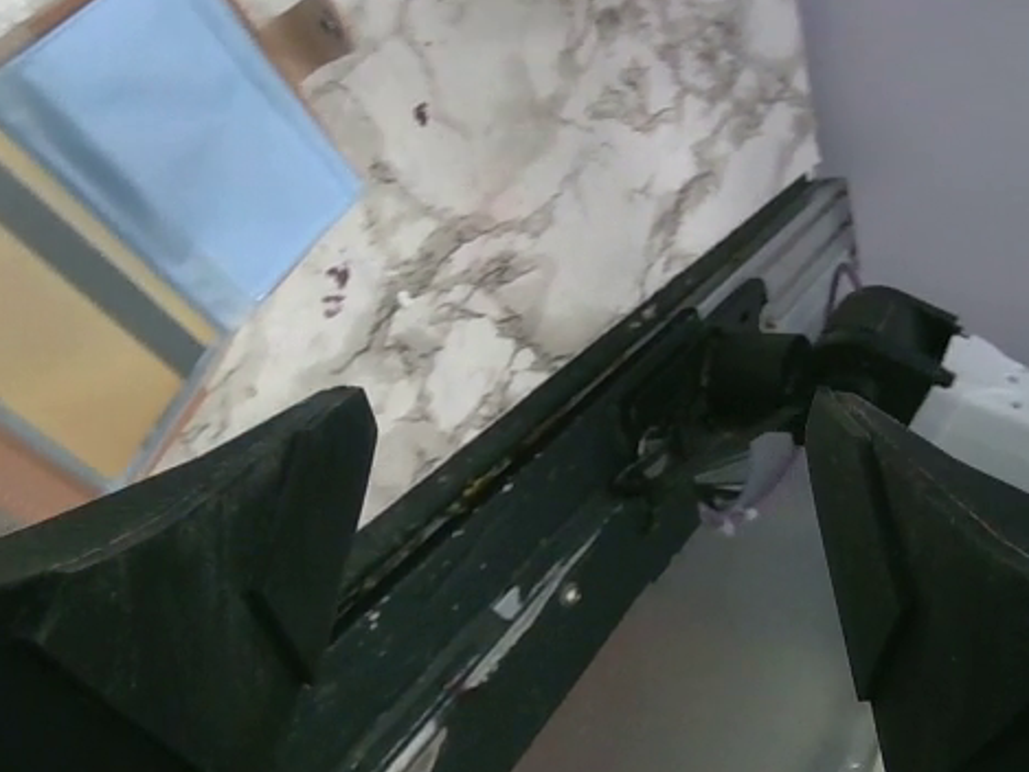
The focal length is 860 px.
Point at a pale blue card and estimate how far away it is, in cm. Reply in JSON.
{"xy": [148, 99], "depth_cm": 24.4}
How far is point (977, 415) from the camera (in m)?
0.446
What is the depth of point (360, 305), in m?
0.329
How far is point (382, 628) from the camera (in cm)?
34.0
